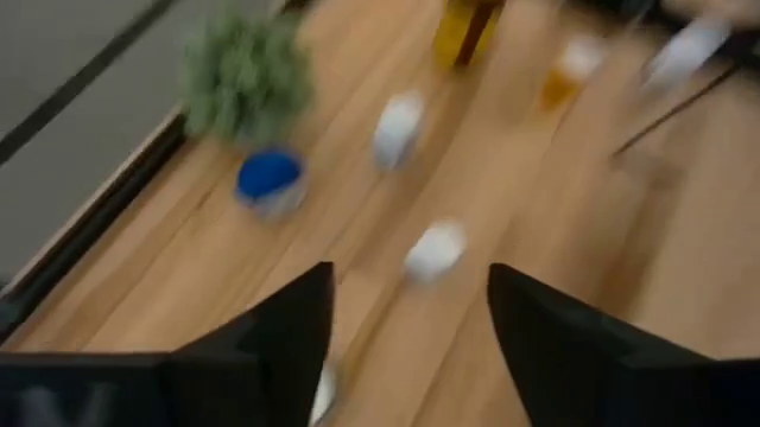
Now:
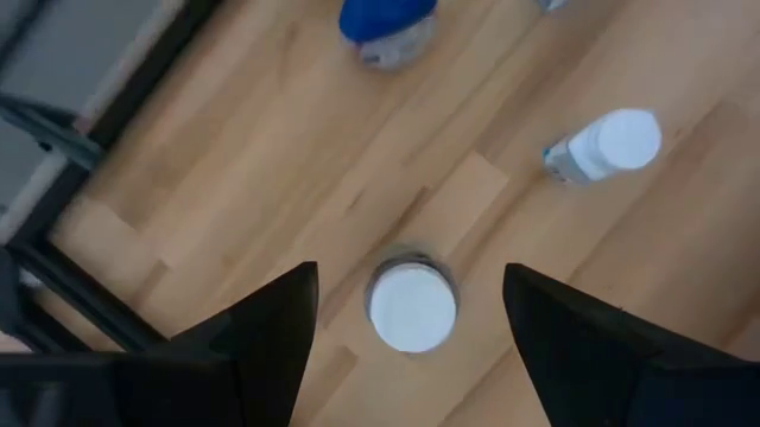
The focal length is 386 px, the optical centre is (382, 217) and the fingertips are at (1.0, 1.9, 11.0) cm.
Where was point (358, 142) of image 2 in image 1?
[259, 273]
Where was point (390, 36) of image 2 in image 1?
[279, 189]
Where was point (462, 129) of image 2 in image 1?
[341, 254]
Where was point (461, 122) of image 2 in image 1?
[339, 249]
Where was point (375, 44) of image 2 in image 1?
[268, 195]
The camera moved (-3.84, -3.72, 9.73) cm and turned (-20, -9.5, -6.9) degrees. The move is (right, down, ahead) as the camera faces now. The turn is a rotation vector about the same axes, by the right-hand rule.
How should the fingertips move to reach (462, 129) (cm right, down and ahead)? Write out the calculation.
In image 1: (341, 254)
Lens distortion: small
Without the rotation = (341, 254) rotated by (20, 9.5, 6.9) degrees = (410, 116)
Shift in x = 410 - 462 = -52 px
Pixels from centre = 410 - 382 = 28 px
Depth = (focal length * move right - pixels from centre * move ahead) / shift = (386 * (-3.84) - 28 * 9.73) / (-52) = (-1482.24 - 272.44) / (-52) = -1754.68 / (-52) = 33.7 cm
Right of the camera = (x - centre x) * depth / focal length = (462 - 382) * 33.7 / 386 = 7.0 cm
Down from the camera = (y - centre y) * depth / focal length = (129 - 217) * 33.7 / 386 = -7.7 cm
From the fingertips = (right, down, depth) - fingertips = (7.0, -7.7, 33.7) - (1.0, 1.9, 11.0) = (6.0, -9.6, 22.7) cm
Between the fingers? no
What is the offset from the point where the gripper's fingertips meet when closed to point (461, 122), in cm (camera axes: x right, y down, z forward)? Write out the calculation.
In image 1: (339, 249)
Lens distortion: small
Without the rotation = (339, 249) rotated by (20, 9.5, 6.9) degrees = (408, 110)
Shift in x = 408 - 461 = -53 px
Pixels from centre = 408 - 382 = 26 px
Depth = (focal length * move right - pixels from centre * move ahead) / shift = (386 * (-3.84) - 26 * 9.73) / (-53) = (-1482.24 - 252.98) / (-53) = -1735.22 / (-53) = 32.7 cm
Right of the camera = (x - centre x) * depth / focal length = (461 - 382) * 32.7 / 386 = 6.7 cm
Down from the camera = (y - centre y) * depth / focal length = (122 - 217) * 32.7 / 386 = -8.0 cm
From the fingertips = (right, down, depth) - fingertips = (6.7, -8.0, 32.7) - (1.0, 1.9, 11.0) = (5.7, -9.9, 21.7) cm
Between the fingers? no
